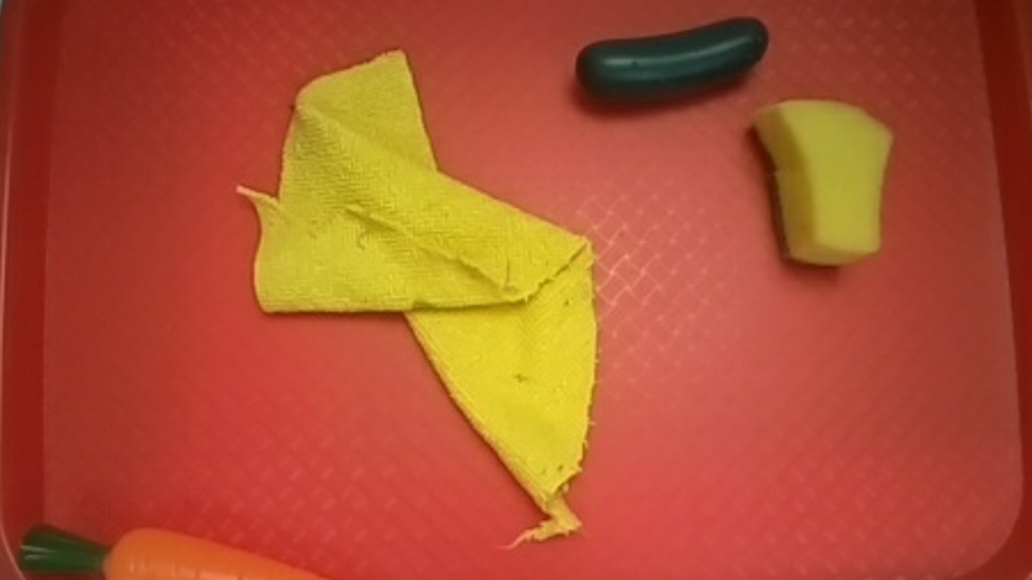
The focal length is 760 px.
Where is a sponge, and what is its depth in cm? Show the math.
Pixel: (833, 177)
Opposite edges: (824, 102), (824, 264)
Size in pixels = 264 - 102 = 162 px
True size ≈ 5.8 cm
Distance = focal length · true size / size in pixels = 760 · 5.8 / 162 = 27.2 cm
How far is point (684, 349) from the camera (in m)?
0.284
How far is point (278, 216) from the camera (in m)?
0.282
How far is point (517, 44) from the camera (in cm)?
29.1
